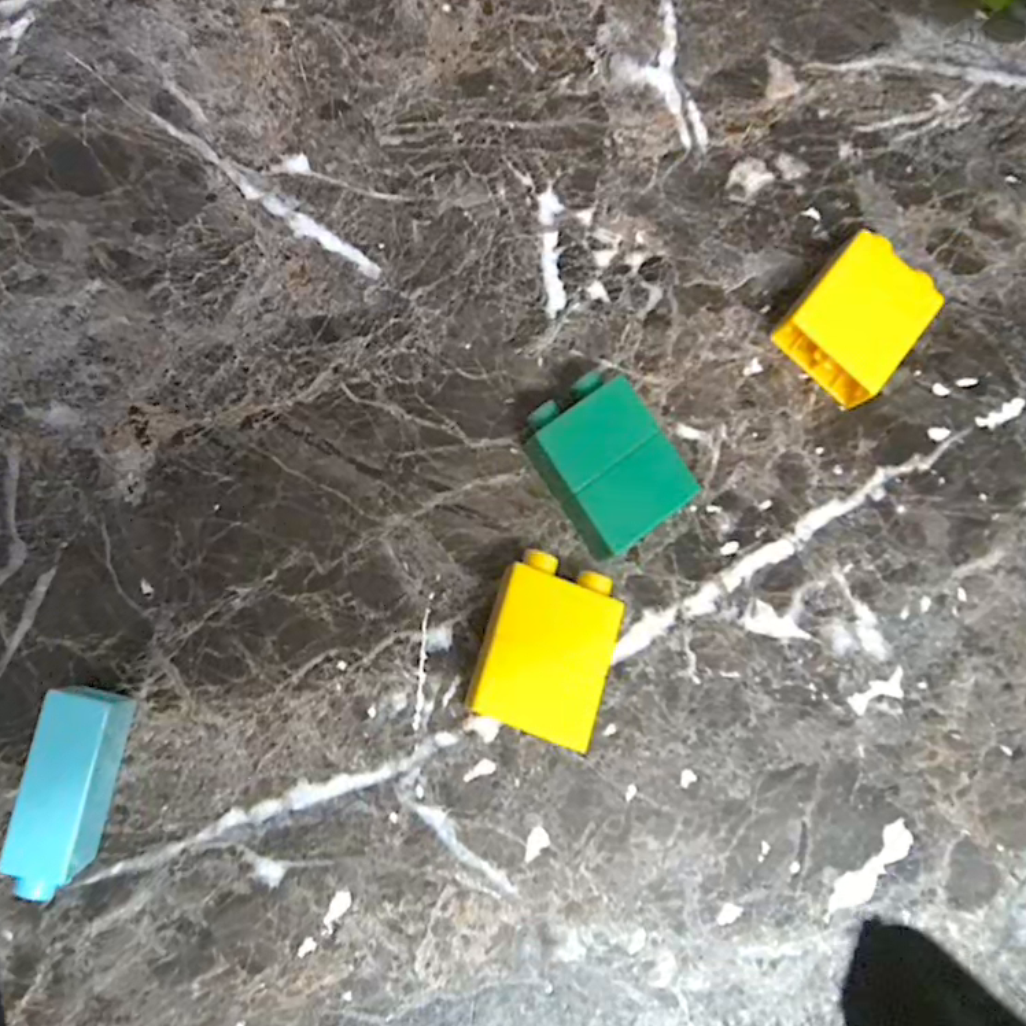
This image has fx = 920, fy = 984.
Set the gripper width for the small yellow brick at pixel x=857, y=323: how wide is it, in millimetres? Leave out the unit.
41
Tell me the distance from the viewpoint to the small yellow brick at pixel x=857, y=323. Give it in millimetres. Leave out the unit.
271
